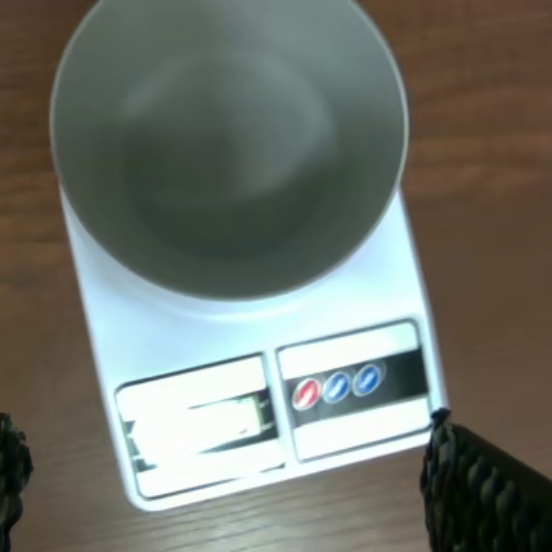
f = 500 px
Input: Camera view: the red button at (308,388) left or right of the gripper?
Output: Relative to the end effector, the red button at (308,388) falls on the right.
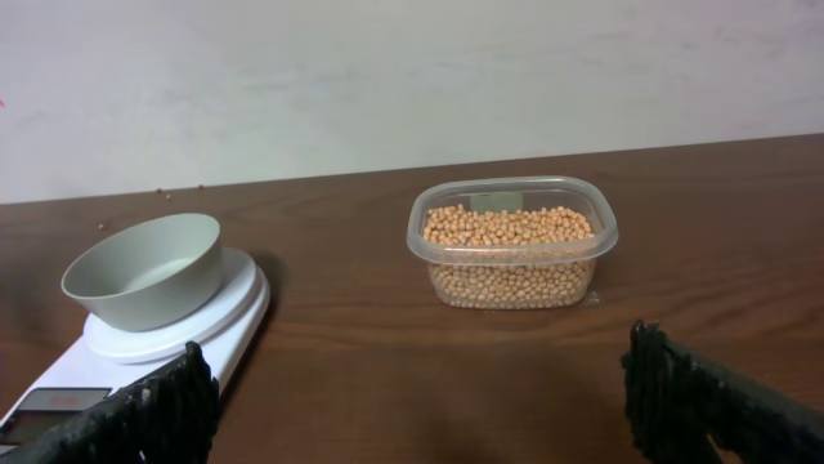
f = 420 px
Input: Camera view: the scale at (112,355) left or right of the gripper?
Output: Relative to the end effector, the scale at (112,355) falls on the left.
